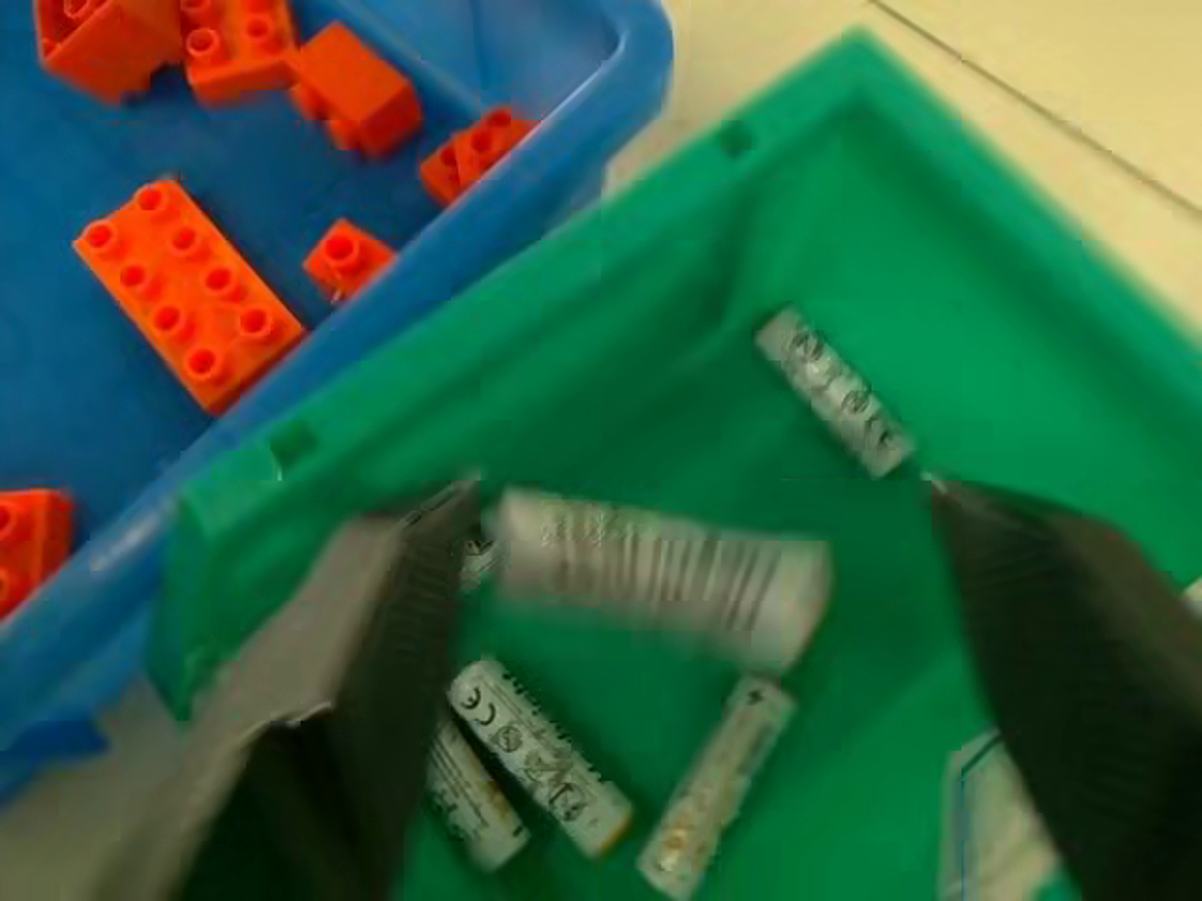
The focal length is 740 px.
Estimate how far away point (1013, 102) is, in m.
0.250
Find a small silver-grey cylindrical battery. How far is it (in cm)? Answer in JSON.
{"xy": [819, 376], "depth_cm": 19.5}
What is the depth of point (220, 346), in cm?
18.9
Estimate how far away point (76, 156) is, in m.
0.226
